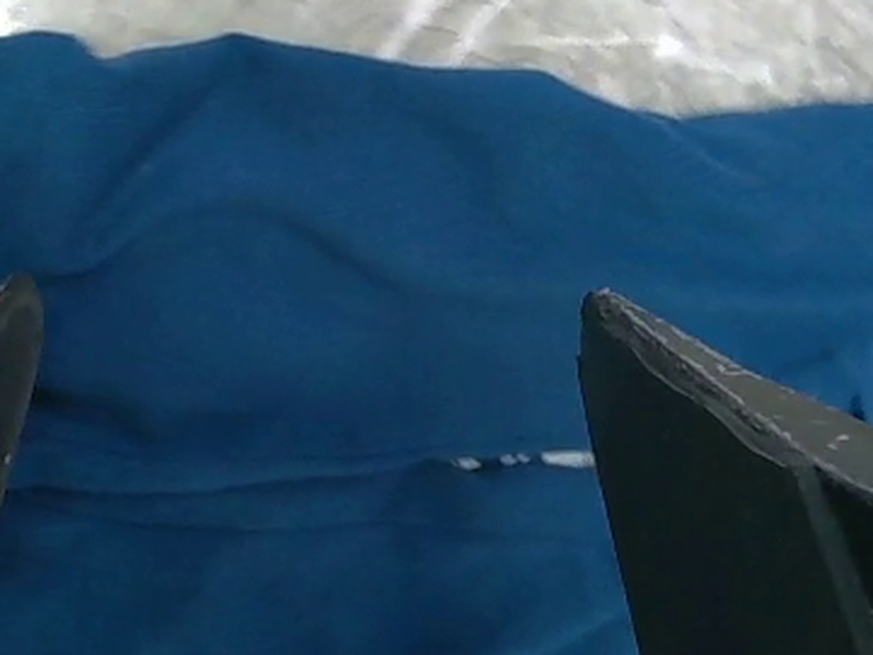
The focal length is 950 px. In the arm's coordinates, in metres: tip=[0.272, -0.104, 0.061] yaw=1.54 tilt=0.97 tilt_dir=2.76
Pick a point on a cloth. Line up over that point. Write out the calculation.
Cloth: pixel (315, 264)
Where the gripper would land: (223, 287)
Error right in the image ≈ 0.019 m
Error up in the image ≈ 0.005 m
Image right, in the arm's axes = (cos(yaw), sin(yaw)) = (cos(1.54), sin(1.54)) = (0.031, 1.000)
Image up, in the arm's axes = (-sin(yaw), cos(yaw)) = (-1.000, 0.031)
Move = error right × image right + error up × image up = 0.019 × (0.031, 1.000) + 0.005 × (-1.000, 0.031) = (-0.004, 0.019) m
Goal = tip + move = (0.272, -0.104) + (-0.004, 0.019) = (0.268, -0.085) m
Length of the move = √((-0.004)² + 0.019²) = 0.019 m
Already lined up (within 0.02 m)? 0.019 < 0.02, so yes
